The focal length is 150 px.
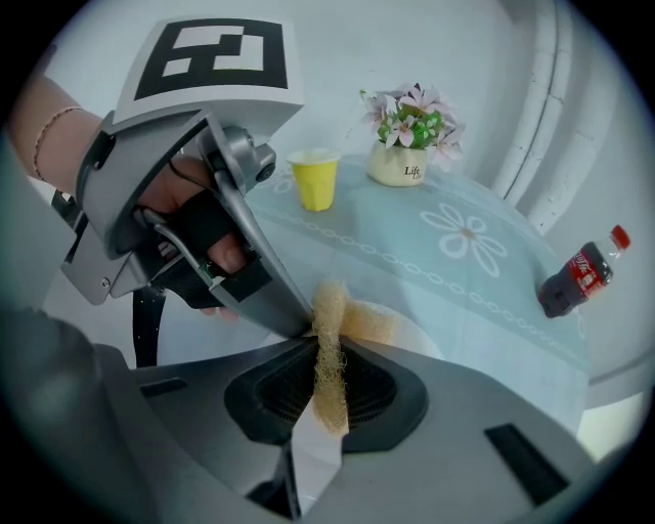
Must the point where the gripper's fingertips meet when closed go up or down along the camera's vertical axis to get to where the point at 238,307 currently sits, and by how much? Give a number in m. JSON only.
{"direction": "up", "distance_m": 0.032}

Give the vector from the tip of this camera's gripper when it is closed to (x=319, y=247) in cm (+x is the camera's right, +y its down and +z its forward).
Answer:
(-0.4, -7.0, 7.6)

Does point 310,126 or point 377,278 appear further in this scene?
point 310,126

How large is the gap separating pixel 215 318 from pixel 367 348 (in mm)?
143

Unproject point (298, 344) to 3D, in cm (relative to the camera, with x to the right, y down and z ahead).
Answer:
(-2.0, 5.4, 9.2)

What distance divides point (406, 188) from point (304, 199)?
20.8cm

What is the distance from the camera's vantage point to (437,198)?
0.257 meters

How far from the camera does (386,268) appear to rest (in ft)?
0.526

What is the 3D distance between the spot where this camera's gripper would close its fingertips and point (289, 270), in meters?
0.080

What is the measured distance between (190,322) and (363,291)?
18.3 centimetres

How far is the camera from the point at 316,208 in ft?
0.734

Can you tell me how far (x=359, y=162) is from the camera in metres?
0.371

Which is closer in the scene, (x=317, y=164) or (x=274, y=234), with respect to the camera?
(x=317, y=164)

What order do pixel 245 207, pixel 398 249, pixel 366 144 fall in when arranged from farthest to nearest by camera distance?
pixel 366 144 > pixel 398 249 > pixel 245 207

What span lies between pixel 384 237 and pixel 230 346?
204 millimetres

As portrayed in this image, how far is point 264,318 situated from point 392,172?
30.9 cm

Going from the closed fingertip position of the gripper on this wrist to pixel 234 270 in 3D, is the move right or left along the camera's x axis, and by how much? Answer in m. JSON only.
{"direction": "left", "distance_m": 0.033}

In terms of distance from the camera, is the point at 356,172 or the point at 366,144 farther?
the point at 366,144

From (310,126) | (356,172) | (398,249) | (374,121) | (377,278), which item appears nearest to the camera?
(377,278)

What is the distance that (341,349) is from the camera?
9.2 centimetres

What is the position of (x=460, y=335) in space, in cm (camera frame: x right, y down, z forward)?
(12.2, 6.9, 11.1)

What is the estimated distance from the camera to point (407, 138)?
174 millimetres

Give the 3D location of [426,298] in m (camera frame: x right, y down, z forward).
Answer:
(0.096, 0.036, 0.137)

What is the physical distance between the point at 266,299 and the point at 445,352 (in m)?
0.148

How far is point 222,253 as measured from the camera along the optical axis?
57 millimetres

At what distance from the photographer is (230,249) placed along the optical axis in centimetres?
5.8

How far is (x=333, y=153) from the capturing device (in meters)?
0.183
